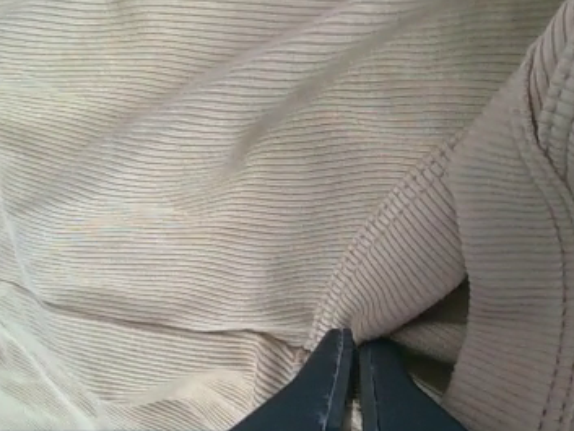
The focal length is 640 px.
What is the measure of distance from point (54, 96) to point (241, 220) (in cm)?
6.1

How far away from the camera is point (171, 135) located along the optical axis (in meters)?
0.150

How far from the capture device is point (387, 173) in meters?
0.126

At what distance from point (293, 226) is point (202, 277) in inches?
1.22

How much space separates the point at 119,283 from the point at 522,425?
0.361ft

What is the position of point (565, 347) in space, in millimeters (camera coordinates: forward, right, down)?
(106, 49, 23)

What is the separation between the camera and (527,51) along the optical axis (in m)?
0.107

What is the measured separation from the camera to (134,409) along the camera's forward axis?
0.627 feet

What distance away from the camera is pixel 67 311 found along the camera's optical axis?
0.634 ft

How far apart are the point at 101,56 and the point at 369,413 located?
10.7 cm

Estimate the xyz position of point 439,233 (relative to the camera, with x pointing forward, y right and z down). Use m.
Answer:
(0.119, 0.029, 0.003)

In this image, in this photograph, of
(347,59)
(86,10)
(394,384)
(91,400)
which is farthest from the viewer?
(91,400)

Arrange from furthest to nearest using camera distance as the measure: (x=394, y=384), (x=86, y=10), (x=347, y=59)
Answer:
(x=86, y=10)
(x=347, y=59)
(x=394, y=384)

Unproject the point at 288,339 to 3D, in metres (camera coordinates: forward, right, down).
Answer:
(0.154, 0.001, 0.030)

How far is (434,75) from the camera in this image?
115 mm

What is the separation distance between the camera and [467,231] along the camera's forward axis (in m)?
0.112

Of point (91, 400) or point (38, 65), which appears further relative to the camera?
point (91, 400)

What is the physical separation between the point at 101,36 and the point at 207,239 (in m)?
0.052

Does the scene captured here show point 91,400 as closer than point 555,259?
No

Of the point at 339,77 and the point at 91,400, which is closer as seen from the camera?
the point at 339,77

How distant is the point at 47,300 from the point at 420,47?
0.135 metres

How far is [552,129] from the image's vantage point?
0.095 metres

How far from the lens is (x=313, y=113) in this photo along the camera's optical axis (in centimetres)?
13.1
